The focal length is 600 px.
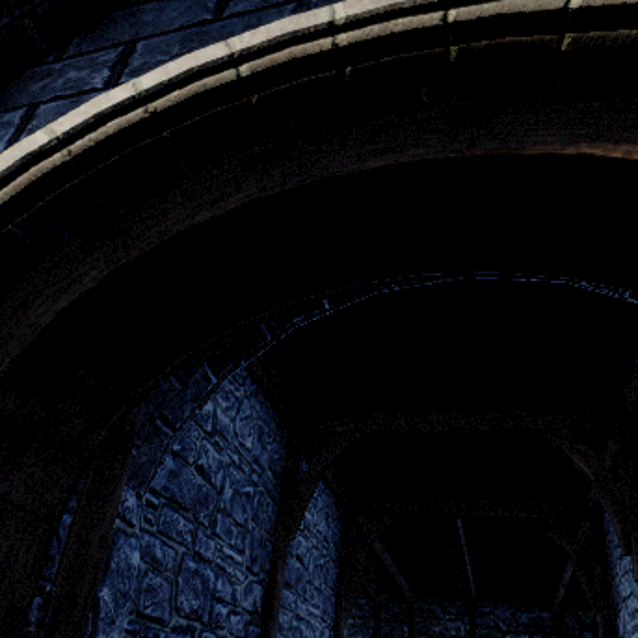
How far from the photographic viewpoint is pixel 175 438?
2.80 metres

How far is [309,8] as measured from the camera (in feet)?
4.92

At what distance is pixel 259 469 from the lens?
636 centimetres

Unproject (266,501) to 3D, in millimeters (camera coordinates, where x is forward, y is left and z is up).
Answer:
(6490, 602, -2085)

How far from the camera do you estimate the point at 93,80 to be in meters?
1.59

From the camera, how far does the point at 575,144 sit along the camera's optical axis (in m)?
1.12

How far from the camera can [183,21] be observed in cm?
164

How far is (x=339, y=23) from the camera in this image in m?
1.17

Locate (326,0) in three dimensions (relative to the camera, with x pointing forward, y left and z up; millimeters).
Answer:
(1495, -12, 731)

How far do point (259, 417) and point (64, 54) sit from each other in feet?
16.7

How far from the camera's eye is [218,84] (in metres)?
1.22

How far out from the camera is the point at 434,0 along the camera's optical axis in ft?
3.69

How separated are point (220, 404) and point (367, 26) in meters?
4.71

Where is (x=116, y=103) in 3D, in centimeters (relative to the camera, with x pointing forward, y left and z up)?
(122, 40, 42)
